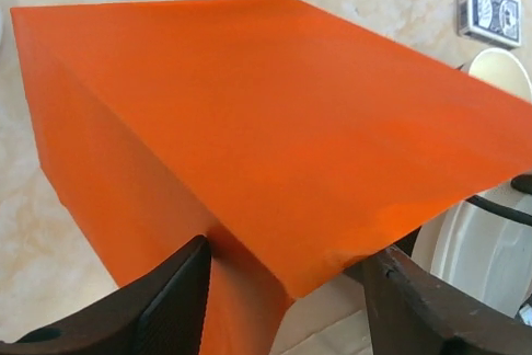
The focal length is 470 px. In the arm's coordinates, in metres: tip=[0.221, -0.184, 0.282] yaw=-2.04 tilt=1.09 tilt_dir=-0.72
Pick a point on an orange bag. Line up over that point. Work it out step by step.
Orange bag: pixel (242, 123)
Spot straight below the gripper: (286, 244)
Error right in the image ≈ -0.006 m
Error up in the image ≈ 0.046 m
Image right, in the arm's axes = (cos(yaw), sin(yaw)) = (cos(-2.04), sin(-2.04)) = (-0.452, -0.892)
Image up, in the arm's axes = (-sin(yaw), cos(yaw)) = (0.892, -0.452)
Move = error right × image right + error up × image up = -0.006 × (-0.452, -0.892) + 0.046 × (0.892, -0.452) = (0.044, -0.015) m
Target = tip + move = (0.221, -0.184) + (0.044, -0.015) = (0.265, -0.199) m
Distance to move = √(0.044² + (-0.015)²) = 0.046 m
Already lined up (within 0.02 m)? 0.046 ≥ 0.02, so no
